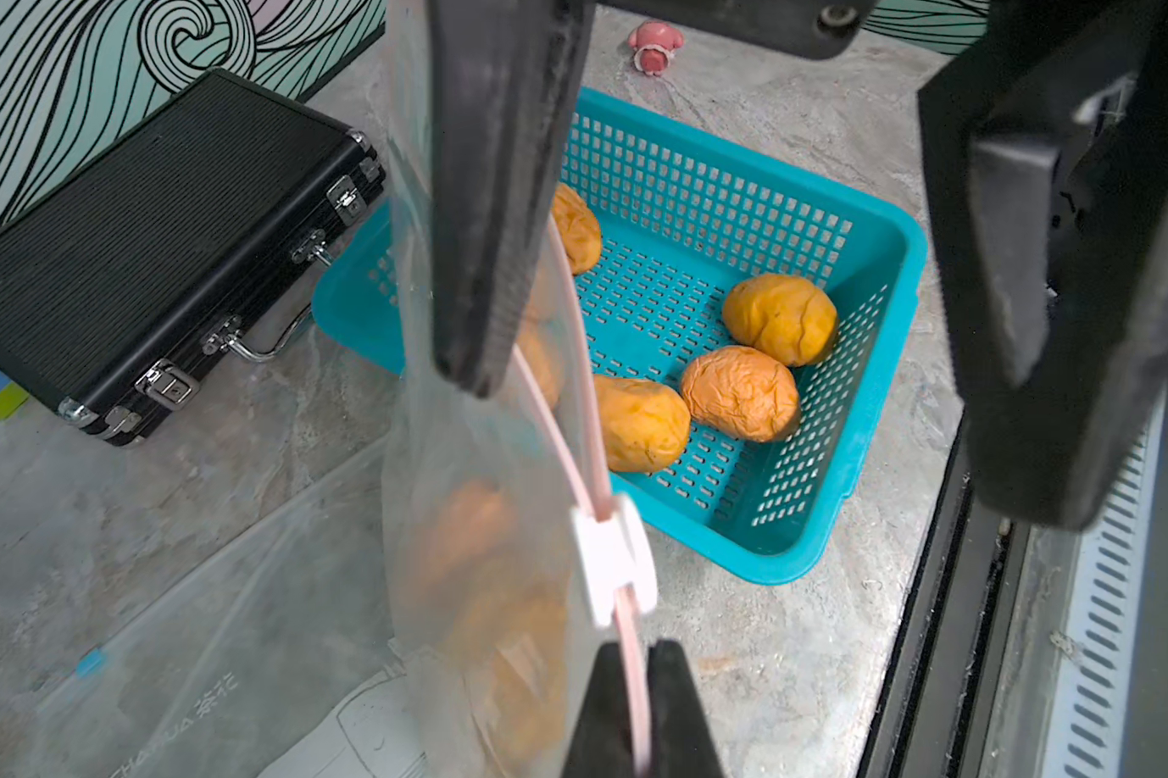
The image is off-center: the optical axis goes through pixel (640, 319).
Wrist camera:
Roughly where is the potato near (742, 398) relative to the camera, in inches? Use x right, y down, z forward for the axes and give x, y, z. (2.9, 1.5, 15.3)
